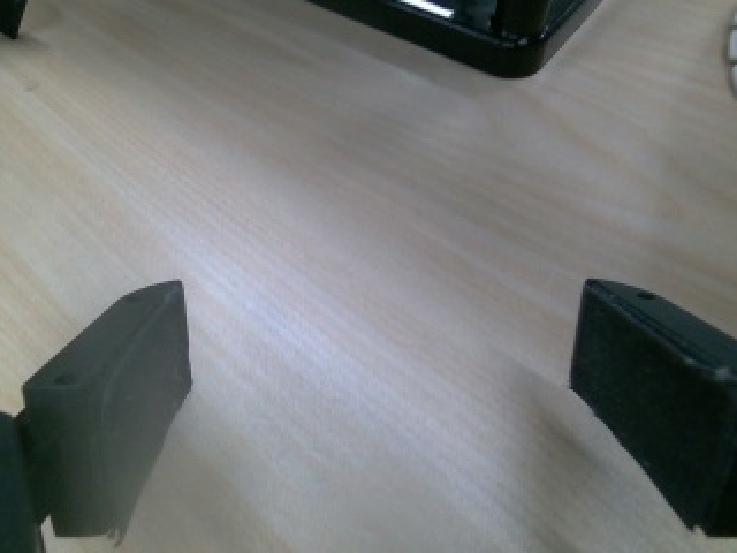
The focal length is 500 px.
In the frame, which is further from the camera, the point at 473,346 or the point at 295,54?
the point at 295,54

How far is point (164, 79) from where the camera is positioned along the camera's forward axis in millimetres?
181

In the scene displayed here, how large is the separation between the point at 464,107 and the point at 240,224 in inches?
3.36

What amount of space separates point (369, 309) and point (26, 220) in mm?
108

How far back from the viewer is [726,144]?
0.527 feet

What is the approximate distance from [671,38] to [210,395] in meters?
0.202

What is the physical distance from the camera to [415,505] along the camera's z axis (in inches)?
4.12

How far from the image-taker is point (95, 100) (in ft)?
0.573

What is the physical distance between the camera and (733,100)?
0.171 m

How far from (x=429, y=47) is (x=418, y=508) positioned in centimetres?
15.7

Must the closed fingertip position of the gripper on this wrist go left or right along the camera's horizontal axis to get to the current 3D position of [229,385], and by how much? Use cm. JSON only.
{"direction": "left", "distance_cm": 3.5}

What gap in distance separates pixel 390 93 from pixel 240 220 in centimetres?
7.2

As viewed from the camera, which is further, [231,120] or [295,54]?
[295,54]

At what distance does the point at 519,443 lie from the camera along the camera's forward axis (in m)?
0.112

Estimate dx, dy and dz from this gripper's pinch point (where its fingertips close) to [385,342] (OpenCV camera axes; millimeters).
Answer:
(3, 8, 12)

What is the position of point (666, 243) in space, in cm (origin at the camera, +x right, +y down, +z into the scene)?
(8.1, -0.9, 14.1)

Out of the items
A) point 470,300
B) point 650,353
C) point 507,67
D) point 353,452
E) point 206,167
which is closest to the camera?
point 650,353

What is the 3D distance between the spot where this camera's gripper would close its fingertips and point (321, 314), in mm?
21

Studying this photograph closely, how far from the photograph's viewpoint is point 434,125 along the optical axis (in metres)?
0.166

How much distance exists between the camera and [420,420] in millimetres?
114

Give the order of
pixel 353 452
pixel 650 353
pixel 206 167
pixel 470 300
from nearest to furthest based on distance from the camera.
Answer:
pixel 650 353 < pixel 353 452 < pixel 470 300 < pixel 206 167

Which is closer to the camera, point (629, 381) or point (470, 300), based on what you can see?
point (629, 381)

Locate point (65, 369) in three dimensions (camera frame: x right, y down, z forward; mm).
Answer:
(-39, 12, 62)

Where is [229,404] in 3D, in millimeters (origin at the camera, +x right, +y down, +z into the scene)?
(-33, 30, 115)

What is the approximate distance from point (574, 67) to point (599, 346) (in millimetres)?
132

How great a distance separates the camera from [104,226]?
14.3 cm

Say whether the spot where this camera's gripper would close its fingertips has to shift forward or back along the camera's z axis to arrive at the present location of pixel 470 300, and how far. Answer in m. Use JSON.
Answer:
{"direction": "forward", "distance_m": 0.018}
